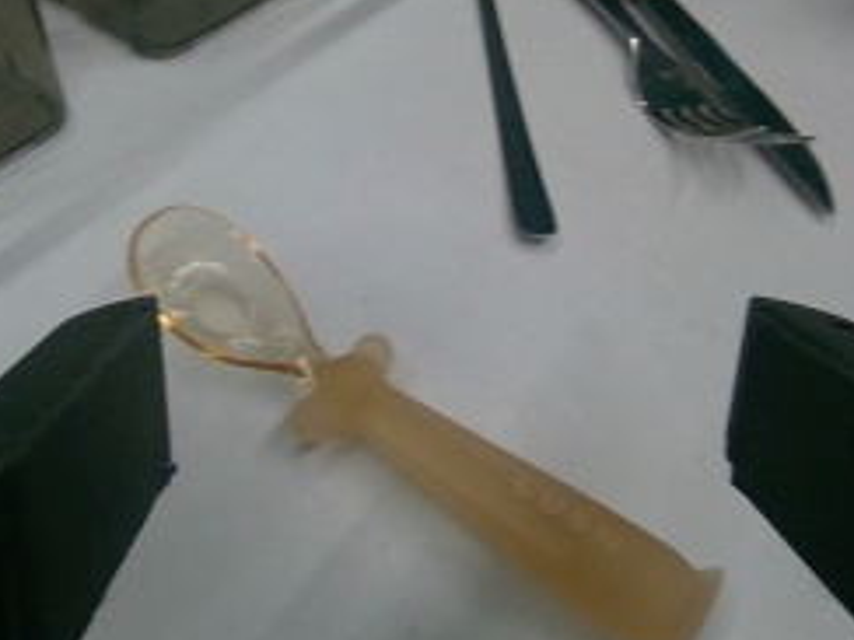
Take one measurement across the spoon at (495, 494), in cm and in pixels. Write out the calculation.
Physical span ≈ 14.1 cm
Edges: (133, 236), (691, 634)
Span in pixels = √((691 - 133)² + (634 - 236)²) = 685 px
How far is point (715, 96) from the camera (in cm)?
23.0
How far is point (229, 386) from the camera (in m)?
0.158
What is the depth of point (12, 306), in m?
0.167
